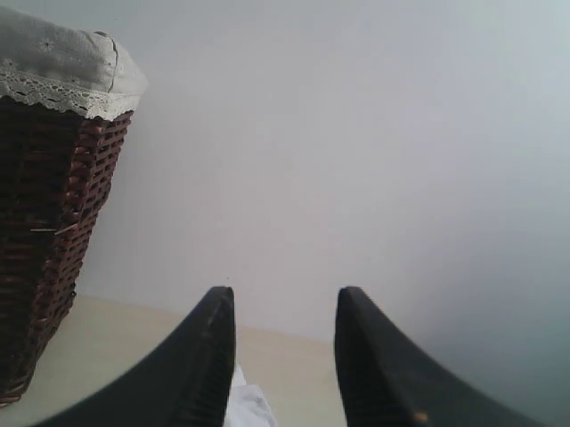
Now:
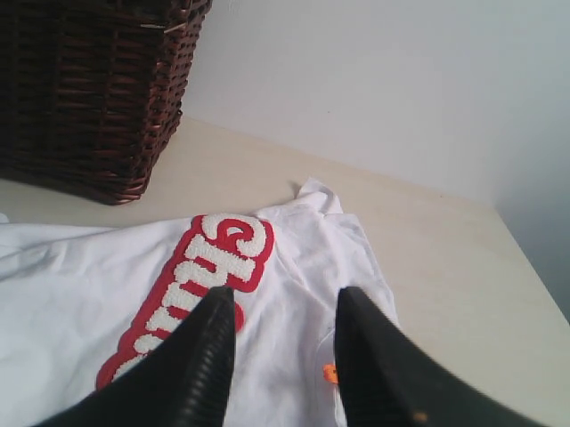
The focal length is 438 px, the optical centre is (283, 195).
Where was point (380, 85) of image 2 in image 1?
[271, 251]
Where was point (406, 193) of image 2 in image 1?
[308, 350]
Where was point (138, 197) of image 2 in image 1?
[18, 399]
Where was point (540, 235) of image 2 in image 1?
hidden
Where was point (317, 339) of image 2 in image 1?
out of view
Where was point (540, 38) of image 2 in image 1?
[394, 206]
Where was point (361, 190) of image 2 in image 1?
[264, 353]
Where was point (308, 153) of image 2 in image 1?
hidden
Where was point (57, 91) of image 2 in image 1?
out of view
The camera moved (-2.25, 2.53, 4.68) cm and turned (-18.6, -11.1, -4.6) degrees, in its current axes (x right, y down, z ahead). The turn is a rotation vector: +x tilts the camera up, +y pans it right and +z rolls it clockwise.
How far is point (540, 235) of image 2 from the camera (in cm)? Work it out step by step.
Same point in image 1: hidden, so can't triangulate
Depth ≈ 79.0 cm
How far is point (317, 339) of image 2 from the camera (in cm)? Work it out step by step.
Same point in image 1: out of view, so can't triangulate
Depth ≈ 41.1 cm
